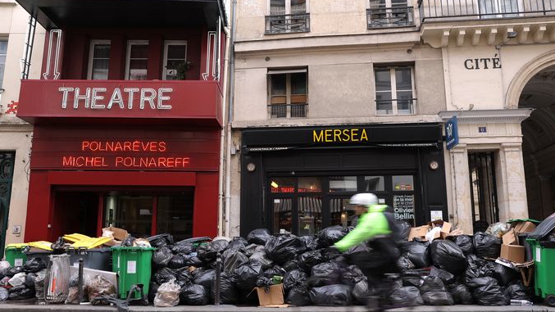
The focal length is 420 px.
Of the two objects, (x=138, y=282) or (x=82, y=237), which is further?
(x=82, y=237)

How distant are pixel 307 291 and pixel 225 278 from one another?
63.3 inches

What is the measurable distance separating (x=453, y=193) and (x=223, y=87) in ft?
23.8

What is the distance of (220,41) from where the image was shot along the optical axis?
12786 mm

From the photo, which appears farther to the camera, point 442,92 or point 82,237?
point 442,92

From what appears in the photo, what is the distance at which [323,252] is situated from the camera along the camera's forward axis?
8.51 meters

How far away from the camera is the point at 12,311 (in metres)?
7.68

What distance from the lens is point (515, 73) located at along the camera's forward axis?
38.6 feet

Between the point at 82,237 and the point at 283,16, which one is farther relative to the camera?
the point at 283,16

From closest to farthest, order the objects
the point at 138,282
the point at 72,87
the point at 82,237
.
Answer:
the point at 138,282
the point at 82,237
the point at 72,87

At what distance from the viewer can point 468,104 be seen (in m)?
11.8

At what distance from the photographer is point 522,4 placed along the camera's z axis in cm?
1205

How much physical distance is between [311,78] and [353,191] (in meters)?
3.59

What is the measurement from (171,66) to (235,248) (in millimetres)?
6930

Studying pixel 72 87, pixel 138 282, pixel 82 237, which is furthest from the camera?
pixel 72 87

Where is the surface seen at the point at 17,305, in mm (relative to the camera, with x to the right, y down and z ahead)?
(-4811, 2778, 7835)

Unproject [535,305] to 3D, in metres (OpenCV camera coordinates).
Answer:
(4.53, 2.63, 7.30)

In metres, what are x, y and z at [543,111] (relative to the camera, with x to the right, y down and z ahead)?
(9.84, -1.64, 15.42)

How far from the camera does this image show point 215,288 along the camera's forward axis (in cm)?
786

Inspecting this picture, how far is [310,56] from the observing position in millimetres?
12772

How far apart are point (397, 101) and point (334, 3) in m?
3.57

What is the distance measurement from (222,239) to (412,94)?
7.06 meters

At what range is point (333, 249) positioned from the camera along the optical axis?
5.36 meters
